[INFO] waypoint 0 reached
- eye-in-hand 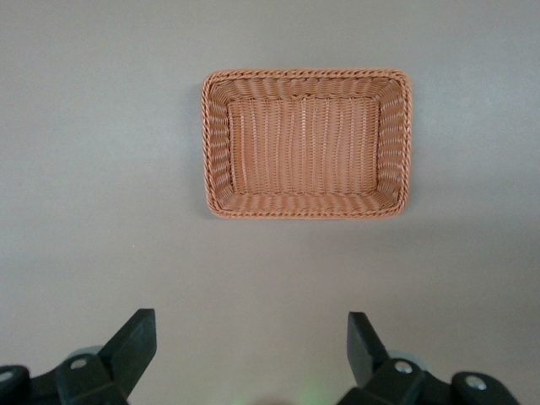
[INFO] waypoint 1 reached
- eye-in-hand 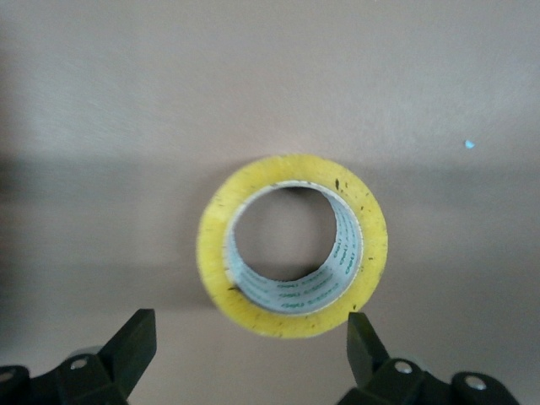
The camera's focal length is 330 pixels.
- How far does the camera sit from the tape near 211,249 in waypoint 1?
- 7.2 inches.
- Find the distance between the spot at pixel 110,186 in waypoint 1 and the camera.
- 8.7 inches.
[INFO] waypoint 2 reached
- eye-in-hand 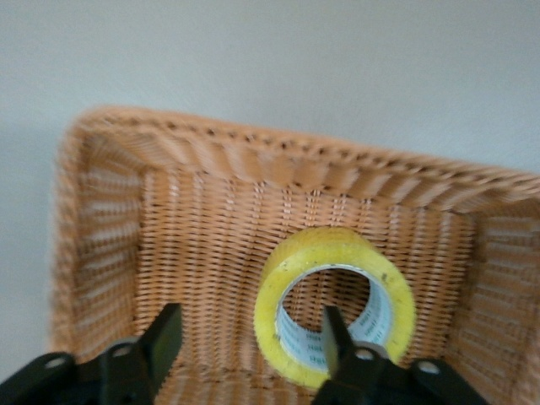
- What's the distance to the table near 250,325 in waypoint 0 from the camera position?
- 26.4 inches.
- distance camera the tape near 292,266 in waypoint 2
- 8.9 inches.
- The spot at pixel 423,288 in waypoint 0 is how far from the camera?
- 25.6 inches.
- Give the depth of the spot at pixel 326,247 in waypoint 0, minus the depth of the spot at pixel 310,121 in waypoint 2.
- 14.8 inches.
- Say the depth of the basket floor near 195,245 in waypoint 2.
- 10.9 inches.
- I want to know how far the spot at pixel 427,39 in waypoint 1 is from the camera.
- 8.5 inches.
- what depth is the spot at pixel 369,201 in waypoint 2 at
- 10.7 inches.
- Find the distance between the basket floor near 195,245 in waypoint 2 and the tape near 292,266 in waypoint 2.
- 3.7 inches.
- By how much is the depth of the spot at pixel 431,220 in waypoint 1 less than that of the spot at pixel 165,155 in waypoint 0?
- 15.1 inches.
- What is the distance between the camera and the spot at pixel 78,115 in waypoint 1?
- 8.3 inches.
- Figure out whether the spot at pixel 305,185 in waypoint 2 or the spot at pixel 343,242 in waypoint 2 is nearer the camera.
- The spot at pixel 343,242 in waypoint 2.
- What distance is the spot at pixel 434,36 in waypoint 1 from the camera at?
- 8.5 inches.
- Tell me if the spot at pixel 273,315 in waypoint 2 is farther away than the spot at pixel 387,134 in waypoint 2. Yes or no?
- No.
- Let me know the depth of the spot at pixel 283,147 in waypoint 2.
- 8.3 inches.
